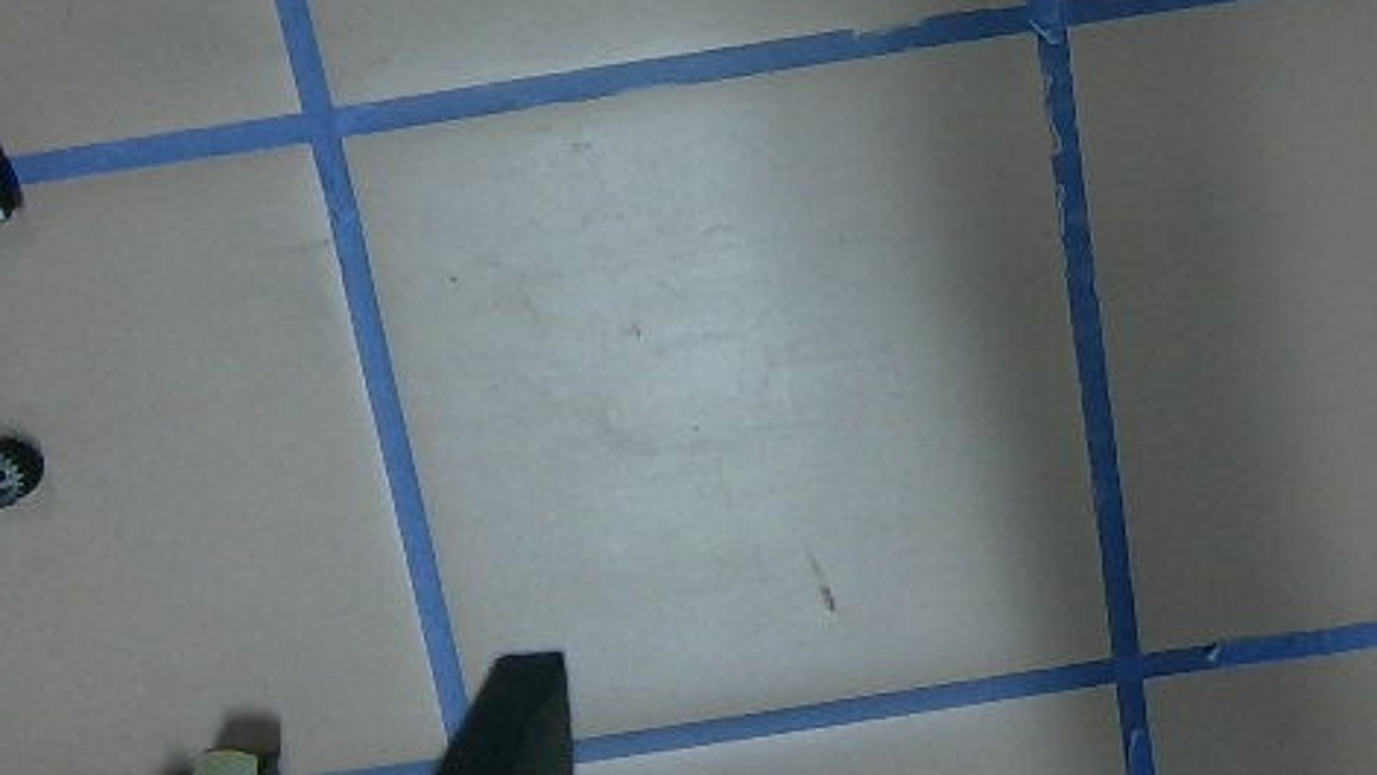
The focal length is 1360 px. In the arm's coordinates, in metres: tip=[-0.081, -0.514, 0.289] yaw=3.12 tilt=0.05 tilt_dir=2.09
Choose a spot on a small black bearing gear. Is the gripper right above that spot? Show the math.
Small black bearing gear: pixel (1, 475)
Spot straight below the gripper: (889, 220)
Gap right in the image ≈ -0.305 m
Gap up in the image ≈ -0.080 m
Image right, in the arm's axes = (cos(yaw), sin(yaw)) = (cos(3.12), sin(3.12)) = (-1.000, 0.022)
Image up, in the arm's axes = (-sin(yaw), cos(yaw)) = (-0.022, -1.000)
Move = gap right · image right + gap up · image up = -0.305 · (-1.000, 0.022) + (-0.080) · (-0.022, -1.000) = (0.307, 0.073) m
New position = tip + move = (-0.081, -0.514) + (0.307, 0.073) = (0.226, -0.441) m
Length of the move = √(0.307² + 0.073²) = 0.316 m
Lined up (within 0.02 m)? 0.316 ≥ 0.02, so no
